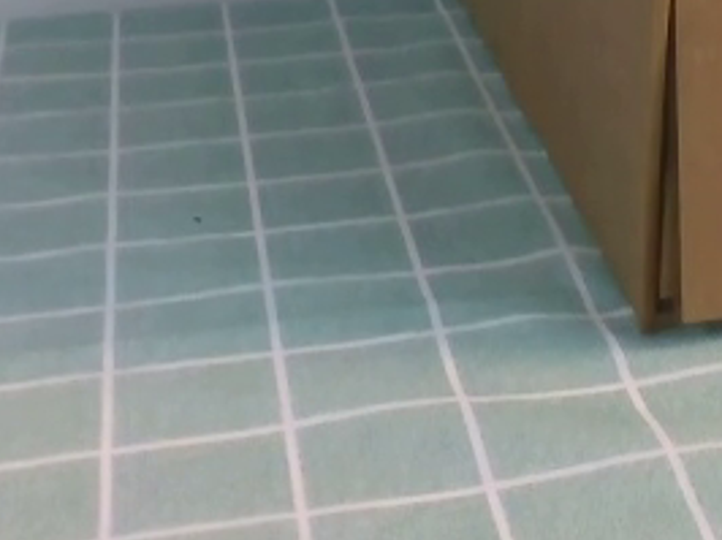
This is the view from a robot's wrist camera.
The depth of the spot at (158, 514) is 408 mm.
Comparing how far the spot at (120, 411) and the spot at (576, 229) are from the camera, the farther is the spot at (576, 229).
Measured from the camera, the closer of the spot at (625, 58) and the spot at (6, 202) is the spot at (625, 58).
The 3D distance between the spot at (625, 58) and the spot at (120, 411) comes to 167 mm.
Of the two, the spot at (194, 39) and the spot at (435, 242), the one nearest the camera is the spot at (435, 242).
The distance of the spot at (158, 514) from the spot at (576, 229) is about 182 mm.
